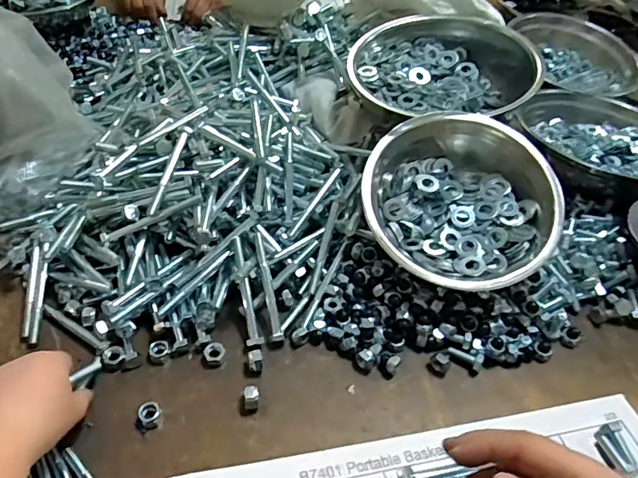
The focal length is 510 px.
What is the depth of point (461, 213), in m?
0.481
